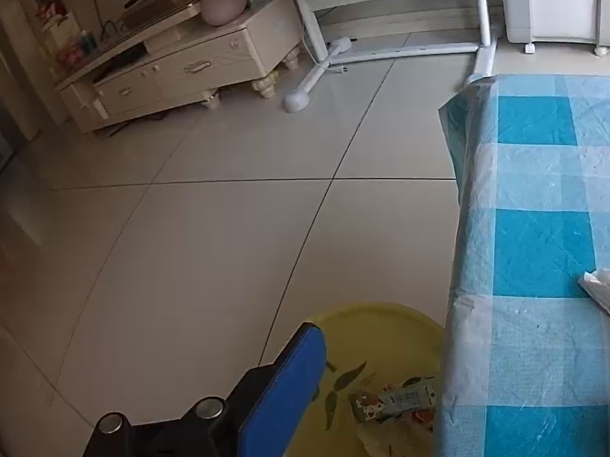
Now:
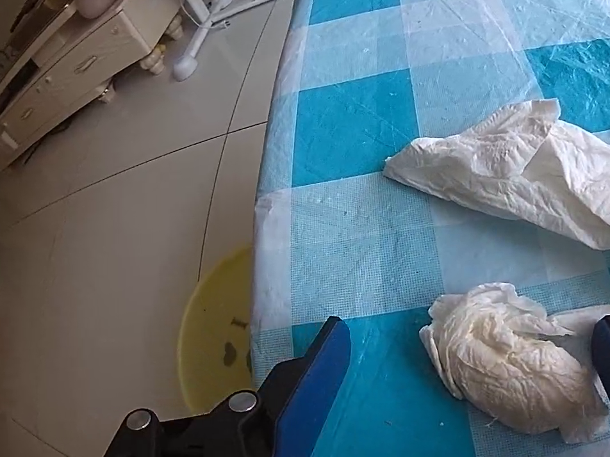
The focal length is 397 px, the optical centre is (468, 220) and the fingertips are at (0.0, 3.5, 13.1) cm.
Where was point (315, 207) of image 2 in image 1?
[513, 316]
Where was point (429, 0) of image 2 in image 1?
[601, 146]
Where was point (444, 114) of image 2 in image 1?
out of view
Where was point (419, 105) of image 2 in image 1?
[597, 247]
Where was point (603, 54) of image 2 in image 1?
out of view
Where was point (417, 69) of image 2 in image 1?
[595, 214]
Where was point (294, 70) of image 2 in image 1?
[489, 187]
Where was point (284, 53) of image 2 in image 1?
[480, 166]
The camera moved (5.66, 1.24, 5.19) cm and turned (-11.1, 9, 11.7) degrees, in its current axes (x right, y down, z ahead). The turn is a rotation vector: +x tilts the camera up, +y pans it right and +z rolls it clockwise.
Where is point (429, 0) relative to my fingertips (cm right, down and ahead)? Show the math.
In image 1: (601, 146)
Lens distortion: too large to triangulate
Depth by eye ≈ 20.2 cm
Right of the camera ≈ -2.2 cm
Down from the camera ≈ -12.6 cm
From the fingertips = (right, down, depth) - fingertips = (-2.2, -12.6, 20.2) - (0.0, 3.5, 13.1) = (-2.2, -16.1, 7.1) cm
Between the fingers? no
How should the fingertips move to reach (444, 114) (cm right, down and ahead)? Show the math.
In image 1: out of view, so can't triangulate
Depth by eye ≈ 16.3 cm
Right of the camera = (x - centre x) * depth / focal length = (444 - 468) * 16.3 / 397 = -1.0 cm
Down from the camera = (y - centre y) * depth / focal length = (114 - 220) * 16.3 / 397 = -4.4 cm
From the fingertips = (right, down, depth) - fingertips = (-1.0, -4.4, 16.3) - (0.0, 3.5, 13.1) = (-1.0, -7.9, 3.2) cm
Between the fingers? no
